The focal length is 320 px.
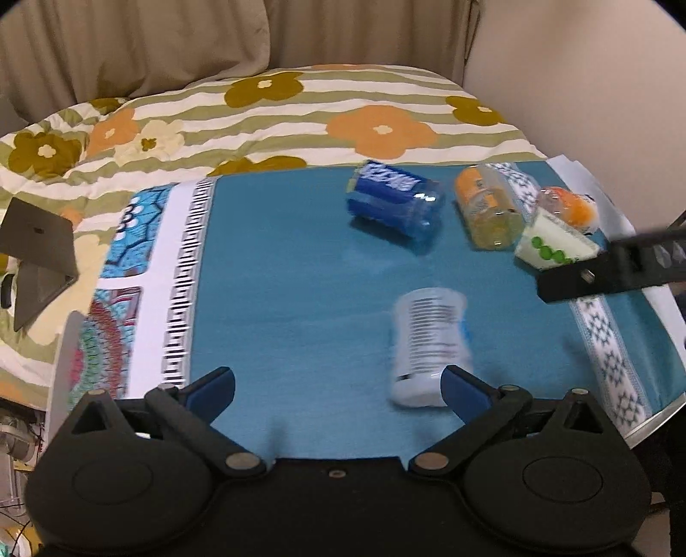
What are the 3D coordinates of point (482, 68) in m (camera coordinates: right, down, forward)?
(0.623, -0.979, 1.006)

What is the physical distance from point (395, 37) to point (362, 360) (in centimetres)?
146.5

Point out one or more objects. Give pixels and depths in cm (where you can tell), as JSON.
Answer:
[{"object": "orange cup", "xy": [568, 208], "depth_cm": 29.9}, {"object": "teal cloth", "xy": [278, 300], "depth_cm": 28.7}, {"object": "flowered striped blanket", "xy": [278, 120], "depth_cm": 77.9}, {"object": "blue cup", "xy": [394, 201], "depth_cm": 28.3}, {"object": "grey angular stand", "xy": [39, 253]}, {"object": "barcode", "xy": [428, 339], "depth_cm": 20.9}]

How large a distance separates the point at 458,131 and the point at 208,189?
0.733 meters

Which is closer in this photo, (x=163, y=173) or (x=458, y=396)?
(x=458, y=396)

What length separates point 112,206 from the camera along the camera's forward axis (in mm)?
633

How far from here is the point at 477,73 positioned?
105.1 centimetres

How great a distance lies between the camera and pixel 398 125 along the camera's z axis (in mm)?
783

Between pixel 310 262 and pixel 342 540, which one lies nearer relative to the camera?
pixel 342 540

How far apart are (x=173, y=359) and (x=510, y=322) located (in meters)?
0.315

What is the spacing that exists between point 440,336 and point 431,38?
4.991ft

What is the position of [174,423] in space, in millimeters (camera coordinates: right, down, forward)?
(-43, 34, 73)

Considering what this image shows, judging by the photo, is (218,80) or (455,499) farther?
(218,80)

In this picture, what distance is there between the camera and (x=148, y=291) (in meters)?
0.286

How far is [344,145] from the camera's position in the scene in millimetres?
727

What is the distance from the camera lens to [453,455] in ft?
0.205

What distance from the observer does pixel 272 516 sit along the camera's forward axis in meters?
0.046

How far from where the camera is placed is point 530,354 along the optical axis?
0.853 ft
